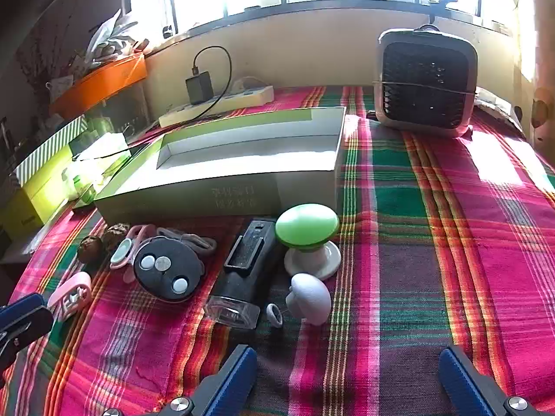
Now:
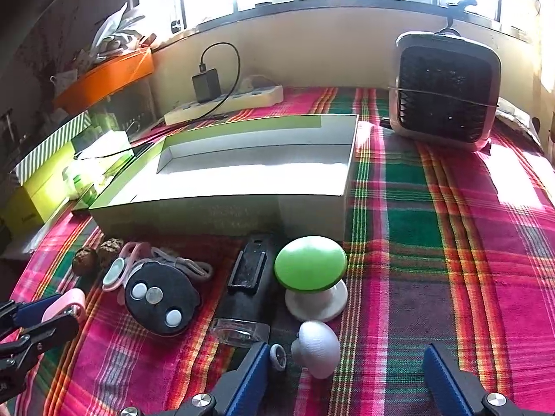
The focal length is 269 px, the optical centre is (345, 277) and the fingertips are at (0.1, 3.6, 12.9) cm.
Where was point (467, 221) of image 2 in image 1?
[449, 195]
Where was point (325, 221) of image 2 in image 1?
[318, 195]
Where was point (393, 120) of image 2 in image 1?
[378, 112]
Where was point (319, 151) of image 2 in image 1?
[310, 141]
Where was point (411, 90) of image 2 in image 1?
[395, 83]
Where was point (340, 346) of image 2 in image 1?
[336, 300]
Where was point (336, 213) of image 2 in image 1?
[328, 187]
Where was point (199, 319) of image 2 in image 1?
[204, 287]
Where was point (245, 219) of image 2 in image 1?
[245, 197]
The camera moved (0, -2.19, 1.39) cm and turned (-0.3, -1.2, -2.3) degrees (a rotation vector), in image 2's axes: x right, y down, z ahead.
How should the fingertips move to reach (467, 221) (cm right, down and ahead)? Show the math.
Match in image 1: (449, 195)
Lens distortion: too large to triangulate
Estimated depth ≈ 18.3 cm
Right of the camera ≈ 9.1 cm
Down from the camera ≈ -4.2 cm
Offset = (right, down, depth) - fingertips = (9.1, -4.2, 18.3) - (0.1, 3.6, 12.9) = (9.0, -7.8, 5.4) cm
Between the fingers? no
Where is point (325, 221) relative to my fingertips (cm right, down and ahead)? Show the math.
Match in image 1: (318, 195)
Lens distortion: too large to triangulate
Estimated depth ≈ 15.5 cm
Right of the camera = (x - centre x) · depth / focal length = (325 - 345) · 15.5 / 269 = -1.2 cm
Down from the camera = (y - centre y) · depth / focal length = (221 - 277) · 15.5 / 269 = -3.2 cm
Offset = (right, down, depth) - fingertips = (-1.2, -3.2, 15.5) - (0.1, 3.6, 12.9) = (-1.3, -6.8, 2.6) cm
Between the fingers? no
